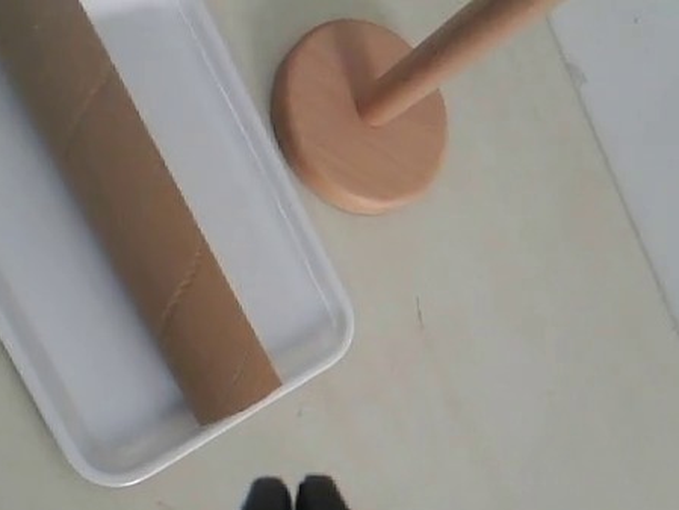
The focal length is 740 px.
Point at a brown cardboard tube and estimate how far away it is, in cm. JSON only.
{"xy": [129, 211], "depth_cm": 37.0}
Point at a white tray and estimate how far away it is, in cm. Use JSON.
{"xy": [15, 288], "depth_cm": 39.4}
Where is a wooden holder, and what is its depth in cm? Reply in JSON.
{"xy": [362, 133], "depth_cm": 48.8}
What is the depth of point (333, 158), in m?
0.476
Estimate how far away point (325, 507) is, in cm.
10.4
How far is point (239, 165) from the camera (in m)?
0.464
